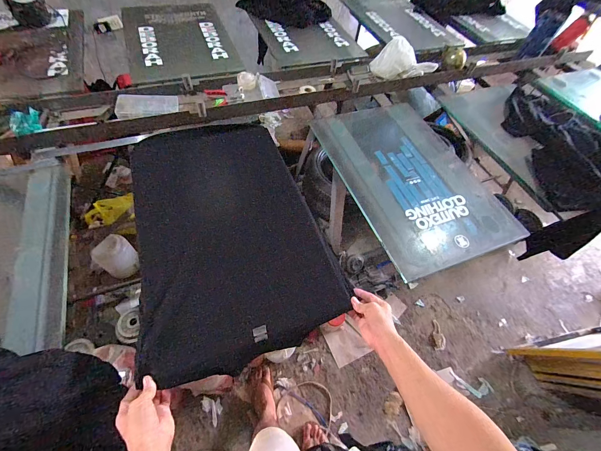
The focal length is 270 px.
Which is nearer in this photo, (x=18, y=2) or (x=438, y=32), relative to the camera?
(x=18, y=2)

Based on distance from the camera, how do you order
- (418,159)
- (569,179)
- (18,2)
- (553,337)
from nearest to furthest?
(418,159)
(569,179)
(18,2)
(553,337)

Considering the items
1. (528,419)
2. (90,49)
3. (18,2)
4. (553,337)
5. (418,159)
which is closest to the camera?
(418,159)

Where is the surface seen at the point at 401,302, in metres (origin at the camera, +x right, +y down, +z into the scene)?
(0.566, 0.431, 1.542)

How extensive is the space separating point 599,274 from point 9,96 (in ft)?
10.285

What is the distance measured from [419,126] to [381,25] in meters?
0.809

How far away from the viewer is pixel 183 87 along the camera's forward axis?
37.50 inches

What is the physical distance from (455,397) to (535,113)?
3.642 ft

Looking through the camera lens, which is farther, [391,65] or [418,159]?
[391,65]

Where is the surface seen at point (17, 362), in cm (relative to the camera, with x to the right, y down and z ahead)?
(-51.8, 25.1, 50.3)

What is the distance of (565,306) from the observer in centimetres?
165.7

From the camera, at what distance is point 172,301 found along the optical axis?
59.3 centimetres

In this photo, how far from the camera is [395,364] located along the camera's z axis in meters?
0.493

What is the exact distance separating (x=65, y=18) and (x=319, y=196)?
141.1 cm

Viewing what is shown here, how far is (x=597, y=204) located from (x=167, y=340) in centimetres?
134.0

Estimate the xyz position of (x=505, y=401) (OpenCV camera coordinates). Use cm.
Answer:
(99.8, 85.9, 134.1)

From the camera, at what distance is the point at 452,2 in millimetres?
1742

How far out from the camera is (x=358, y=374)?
1354 millimetres

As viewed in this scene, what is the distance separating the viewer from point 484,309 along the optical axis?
158.0 centimetres

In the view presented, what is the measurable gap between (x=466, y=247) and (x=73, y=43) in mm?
1552

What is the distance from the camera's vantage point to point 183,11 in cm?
131.8

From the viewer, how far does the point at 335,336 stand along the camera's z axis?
1.411 m

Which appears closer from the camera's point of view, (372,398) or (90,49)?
(372,398)
